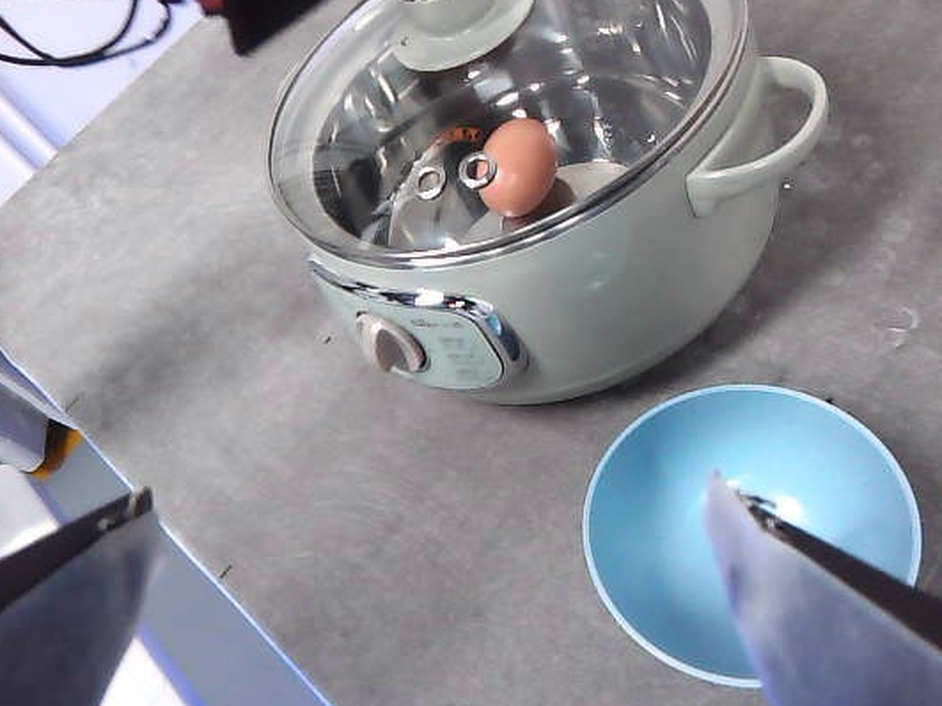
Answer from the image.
egg pixel - x=520, y=167
